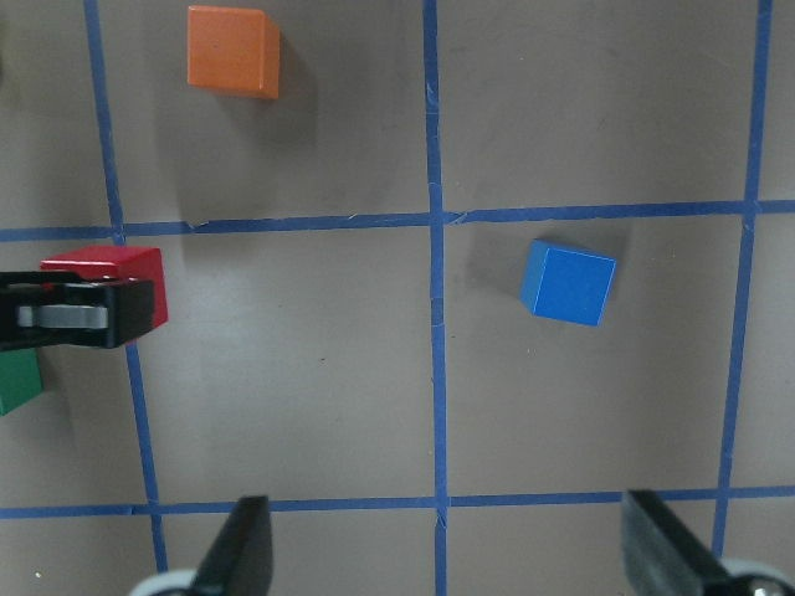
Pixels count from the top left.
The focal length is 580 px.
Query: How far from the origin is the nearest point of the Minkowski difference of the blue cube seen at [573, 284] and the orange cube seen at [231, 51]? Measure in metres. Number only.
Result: 0.21
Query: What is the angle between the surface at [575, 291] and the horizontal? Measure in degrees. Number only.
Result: 2
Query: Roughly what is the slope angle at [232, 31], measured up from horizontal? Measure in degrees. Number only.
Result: 3
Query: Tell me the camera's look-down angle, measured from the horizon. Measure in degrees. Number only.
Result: 78
